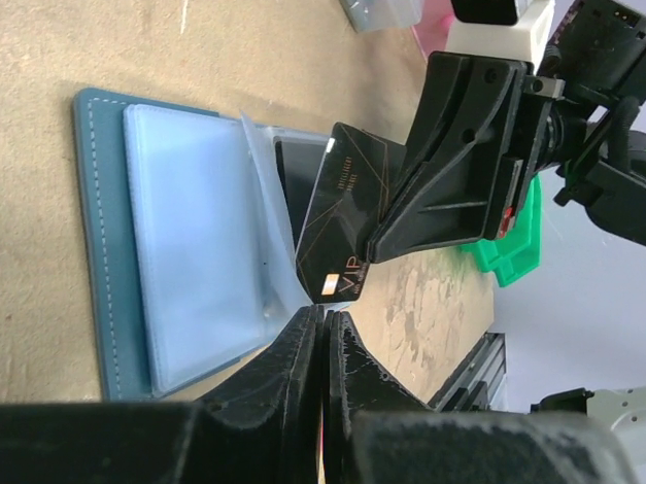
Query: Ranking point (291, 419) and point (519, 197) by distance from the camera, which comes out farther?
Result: point (519, 197)
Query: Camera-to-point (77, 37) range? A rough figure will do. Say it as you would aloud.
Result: one hundred forty-one millimetres
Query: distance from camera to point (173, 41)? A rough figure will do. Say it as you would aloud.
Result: one hundred seventy-three millimetres
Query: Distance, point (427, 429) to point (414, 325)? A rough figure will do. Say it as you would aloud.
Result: three hundred seventy-six millimetres
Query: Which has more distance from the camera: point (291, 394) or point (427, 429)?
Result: point (291, 394)
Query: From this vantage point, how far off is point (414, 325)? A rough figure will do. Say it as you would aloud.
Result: three hundred ninety-five millimetres
